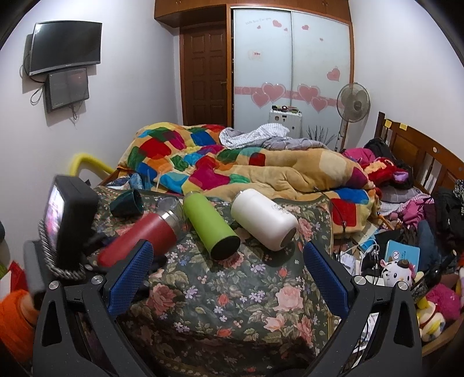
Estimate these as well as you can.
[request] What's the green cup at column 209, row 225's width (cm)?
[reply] 6.3 centimeters wide.
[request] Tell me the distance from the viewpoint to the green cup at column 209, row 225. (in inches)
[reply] 13.7 inches from the camera.
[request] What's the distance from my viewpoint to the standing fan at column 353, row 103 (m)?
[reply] Around 1.256 meters.
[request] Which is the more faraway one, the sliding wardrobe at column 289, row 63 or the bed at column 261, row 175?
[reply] I'd go with the sliding wardrobe.
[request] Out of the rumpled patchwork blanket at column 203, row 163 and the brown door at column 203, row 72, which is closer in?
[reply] The rumpled patchwork blanket is nearer the lens.
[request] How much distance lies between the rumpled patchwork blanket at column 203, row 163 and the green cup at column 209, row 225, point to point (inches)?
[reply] About 20.5 inches, straight-line.
